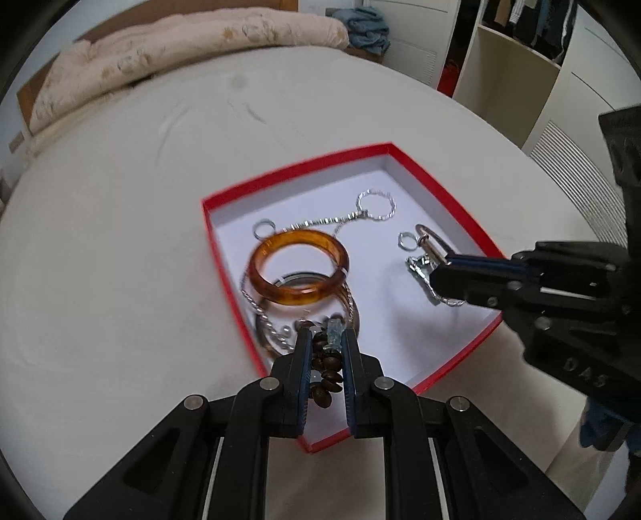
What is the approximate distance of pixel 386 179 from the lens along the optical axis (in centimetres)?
25.7

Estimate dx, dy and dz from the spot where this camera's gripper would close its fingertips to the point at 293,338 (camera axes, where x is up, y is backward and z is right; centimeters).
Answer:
(-1.3, -4.0, -2.2)

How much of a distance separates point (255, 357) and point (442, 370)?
0.12m

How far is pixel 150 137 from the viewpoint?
31.9 centimetres

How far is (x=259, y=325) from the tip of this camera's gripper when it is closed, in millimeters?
60

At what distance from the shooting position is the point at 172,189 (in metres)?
0.25

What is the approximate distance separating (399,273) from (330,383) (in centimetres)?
12.5

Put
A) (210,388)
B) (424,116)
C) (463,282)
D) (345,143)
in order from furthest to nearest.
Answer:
(424,116) → (345,143) → (210,388) → (463,282)

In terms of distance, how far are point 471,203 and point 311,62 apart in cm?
69.3

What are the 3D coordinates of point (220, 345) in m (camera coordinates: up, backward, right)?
(-0.054, -0.167, -0.078)

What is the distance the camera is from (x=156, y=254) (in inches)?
7.91

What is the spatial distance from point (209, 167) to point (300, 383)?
0.29m

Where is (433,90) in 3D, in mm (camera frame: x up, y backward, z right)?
(532, -524, 317)

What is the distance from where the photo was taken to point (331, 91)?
0.41 m

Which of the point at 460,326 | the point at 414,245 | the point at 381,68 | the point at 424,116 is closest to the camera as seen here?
the point at 460,326

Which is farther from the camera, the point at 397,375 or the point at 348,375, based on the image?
the point at 397,375

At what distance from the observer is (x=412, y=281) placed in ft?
0.65

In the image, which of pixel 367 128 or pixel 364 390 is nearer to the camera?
pixel 364 390

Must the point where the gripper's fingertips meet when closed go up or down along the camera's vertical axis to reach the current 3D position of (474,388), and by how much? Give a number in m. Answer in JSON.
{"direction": "down", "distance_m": 0.060}

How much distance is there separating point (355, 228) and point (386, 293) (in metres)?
0.07

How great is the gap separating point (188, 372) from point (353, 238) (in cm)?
17.8

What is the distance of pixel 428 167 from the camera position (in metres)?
0.29

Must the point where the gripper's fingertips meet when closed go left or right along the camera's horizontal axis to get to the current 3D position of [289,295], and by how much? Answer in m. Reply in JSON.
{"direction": "left", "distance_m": 0.024}

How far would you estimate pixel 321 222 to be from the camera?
22.2 cm

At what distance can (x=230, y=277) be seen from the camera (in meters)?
0.19

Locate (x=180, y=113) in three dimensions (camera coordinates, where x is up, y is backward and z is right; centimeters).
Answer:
(32.9, -36.6, -30.1)

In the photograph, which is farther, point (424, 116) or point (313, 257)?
point (424, 116)
